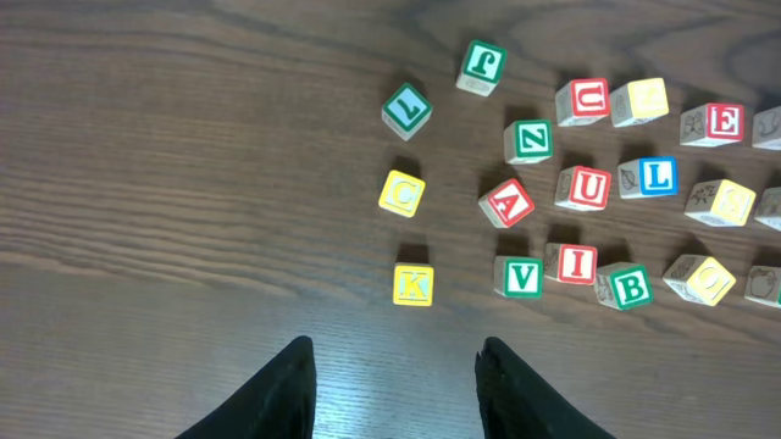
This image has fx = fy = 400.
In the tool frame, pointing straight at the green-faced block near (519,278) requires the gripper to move down.
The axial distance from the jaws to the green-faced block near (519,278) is 18.8 cm.
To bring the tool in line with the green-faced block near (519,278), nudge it right.
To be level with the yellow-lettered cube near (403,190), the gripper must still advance 21.9 cm.
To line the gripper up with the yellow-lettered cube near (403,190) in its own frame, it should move 0.8 cm to the right and 4.4 cm down.
